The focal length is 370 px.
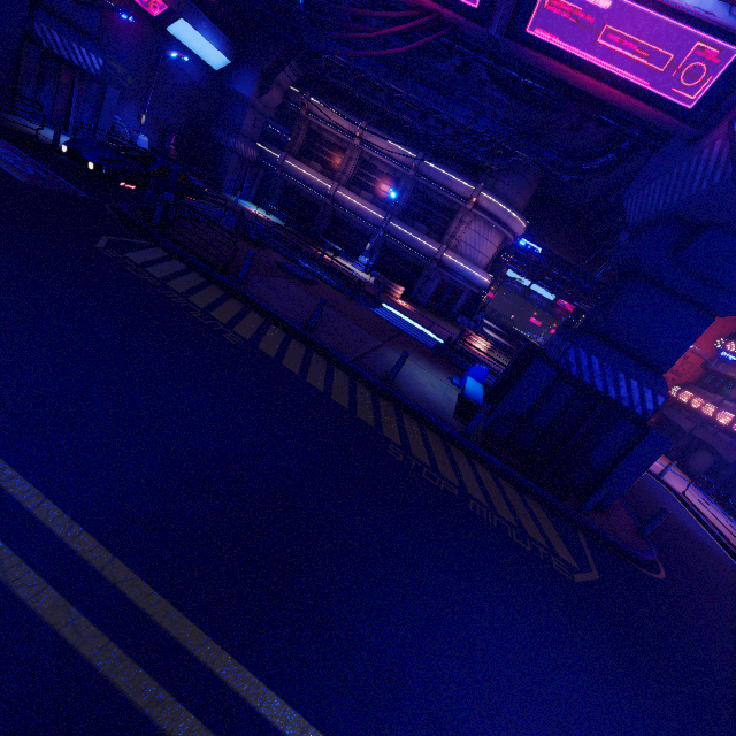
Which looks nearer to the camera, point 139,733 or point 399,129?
point 139,733

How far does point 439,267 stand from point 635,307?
1884cm

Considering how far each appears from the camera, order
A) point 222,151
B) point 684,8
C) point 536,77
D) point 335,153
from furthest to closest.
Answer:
point 335,153 > point 222,151 > point 536,77 > point 684,8

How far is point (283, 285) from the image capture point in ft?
45.8

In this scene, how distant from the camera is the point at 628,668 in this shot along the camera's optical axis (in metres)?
5.83

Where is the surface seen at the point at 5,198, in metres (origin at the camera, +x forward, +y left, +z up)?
(8.80, 8.67, 4.05)

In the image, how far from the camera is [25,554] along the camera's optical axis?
10.4 feet

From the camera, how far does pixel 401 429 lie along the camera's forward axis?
903cm

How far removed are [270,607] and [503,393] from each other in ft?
33.4

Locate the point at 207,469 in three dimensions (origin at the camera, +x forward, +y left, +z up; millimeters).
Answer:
(4961, 2163, -1372)

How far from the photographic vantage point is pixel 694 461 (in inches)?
1000

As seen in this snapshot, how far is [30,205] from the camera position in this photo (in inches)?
361

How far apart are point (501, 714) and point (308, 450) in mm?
4224

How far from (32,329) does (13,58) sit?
16947mm

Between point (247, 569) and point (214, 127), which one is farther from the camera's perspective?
point (214, 127)

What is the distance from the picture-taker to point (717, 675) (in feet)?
22.7

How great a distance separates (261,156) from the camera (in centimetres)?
3016

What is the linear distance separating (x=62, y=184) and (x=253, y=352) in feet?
31.0

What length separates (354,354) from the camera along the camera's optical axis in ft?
37.3

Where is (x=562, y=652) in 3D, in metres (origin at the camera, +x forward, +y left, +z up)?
(5.41, -2.87, -4.18)

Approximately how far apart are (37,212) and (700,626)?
721 inches

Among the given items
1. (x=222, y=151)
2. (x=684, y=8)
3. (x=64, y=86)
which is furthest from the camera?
(x=222, y=151)

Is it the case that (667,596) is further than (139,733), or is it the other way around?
(667,596)
